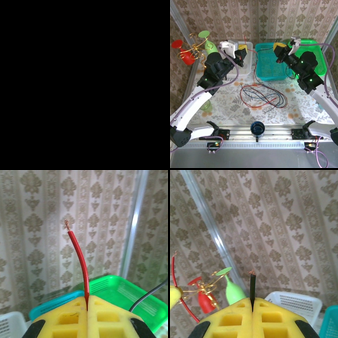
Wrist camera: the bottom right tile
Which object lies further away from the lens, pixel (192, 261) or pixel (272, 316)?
Between pixel (192, 261) and pixel (272, 316), the more distant from the lens is pixel (192, 261).
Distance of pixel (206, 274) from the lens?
Pixel (206, 274) lies at roughly 79.8cm from the camera.
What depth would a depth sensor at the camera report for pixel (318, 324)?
Pixel (318, 324) sits 52.1cm from the camera.
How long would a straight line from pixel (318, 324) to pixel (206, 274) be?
Pixel (318, 324) and pixel (206, 274) sit about 61.6cm from each other.
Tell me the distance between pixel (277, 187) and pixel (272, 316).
Measured point to point, pixel (277, 187) and pixel (272, 316) are 51.5cm apart.
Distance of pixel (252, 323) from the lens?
The depth of pixel (252, 323) is 6.2cm.
